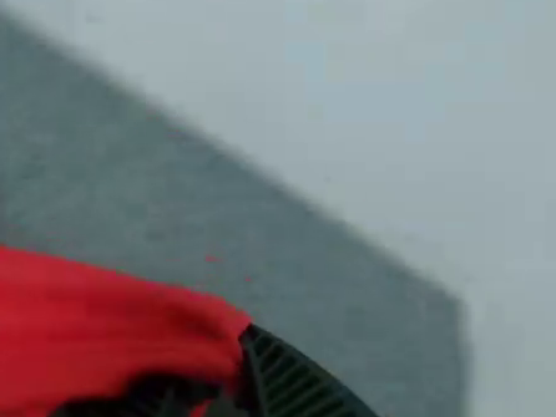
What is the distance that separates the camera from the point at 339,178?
601 millimetres

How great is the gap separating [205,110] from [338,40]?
14.8 cm

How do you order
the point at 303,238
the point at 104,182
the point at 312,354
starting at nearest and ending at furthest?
the point at 104,182, the point at 312,354, the point at 303,238

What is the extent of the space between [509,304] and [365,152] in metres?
0.228

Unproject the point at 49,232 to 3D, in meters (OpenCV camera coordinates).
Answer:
(-0.162, 0.017, 0.393)

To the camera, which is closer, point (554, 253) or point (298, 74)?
point (298, 74)

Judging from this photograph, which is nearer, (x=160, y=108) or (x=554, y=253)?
(x=160, y=108)

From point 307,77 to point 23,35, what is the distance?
0.796 feet

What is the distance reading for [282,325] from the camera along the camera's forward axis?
0.492m

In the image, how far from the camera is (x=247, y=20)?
18.95 inches

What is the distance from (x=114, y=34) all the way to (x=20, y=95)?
0.370 feet

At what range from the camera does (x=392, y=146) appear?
1.841 ft

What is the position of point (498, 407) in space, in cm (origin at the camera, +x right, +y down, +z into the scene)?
(21.6, 19.7, 55.9)

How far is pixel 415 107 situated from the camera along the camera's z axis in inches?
20.68

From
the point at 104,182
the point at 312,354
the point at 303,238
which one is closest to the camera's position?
the point at 104,182

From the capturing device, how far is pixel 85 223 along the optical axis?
414mm

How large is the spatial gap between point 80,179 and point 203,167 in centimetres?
12.4

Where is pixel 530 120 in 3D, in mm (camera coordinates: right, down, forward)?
(227, -80, 519)

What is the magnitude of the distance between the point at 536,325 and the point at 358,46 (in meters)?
0.328

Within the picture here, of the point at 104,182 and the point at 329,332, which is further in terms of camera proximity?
the point at 329,332

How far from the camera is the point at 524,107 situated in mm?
511

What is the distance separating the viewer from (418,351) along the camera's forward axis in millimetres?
595

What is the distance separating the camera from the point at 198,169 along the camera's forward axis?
51.4cm
